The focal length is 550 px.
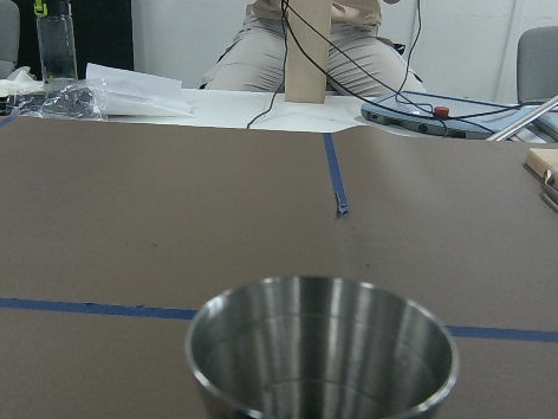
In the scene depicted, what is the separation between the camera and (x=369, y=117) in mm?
1157

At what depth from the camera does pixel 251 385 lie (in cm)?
24.7

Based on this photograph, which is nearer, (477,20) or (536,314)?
(536,314)

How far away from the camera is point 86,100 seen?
0.962 m

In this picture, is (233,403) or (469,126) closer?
(233,403)

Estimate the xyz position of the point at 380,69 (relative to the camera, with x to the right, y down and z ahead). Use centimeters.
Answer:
(27.7, -38.5, 151.5)

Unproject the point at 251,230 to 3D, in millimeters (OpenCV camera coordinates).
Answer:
(-22, 16, 433)

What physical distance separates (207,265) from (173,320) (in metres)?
0.065

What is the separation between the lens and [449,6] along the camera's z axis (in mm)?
2475

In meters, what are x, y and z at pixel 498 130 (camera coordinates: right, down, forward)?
(0.403, -0.145, 1.025)

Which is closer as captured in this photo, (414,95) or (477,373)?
(477,373)

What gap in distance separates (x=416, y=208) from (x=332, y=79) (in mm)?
1174

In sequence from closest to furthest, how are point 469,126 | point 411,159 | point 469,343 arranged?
1. point 469,343
2. point 411,159
3. point 469,126

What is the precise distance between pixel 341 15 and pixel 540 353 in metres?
1.448

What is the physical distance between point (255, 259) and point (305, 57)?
93.0 centimetres

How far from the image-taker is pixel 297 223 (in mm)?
450

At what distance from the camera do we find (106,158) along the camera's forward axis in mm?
571

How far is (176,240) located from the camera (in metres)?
0.412

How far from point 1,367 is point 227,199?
0.247 m

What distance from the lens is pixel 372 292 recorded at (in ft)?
0.890

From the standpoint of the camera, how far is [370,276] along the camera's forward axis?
1.239 ft

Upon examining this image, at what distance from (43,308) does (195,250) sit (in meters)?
0.114

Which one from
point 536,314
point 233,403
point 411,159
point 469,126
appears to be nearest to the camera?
point 233,403
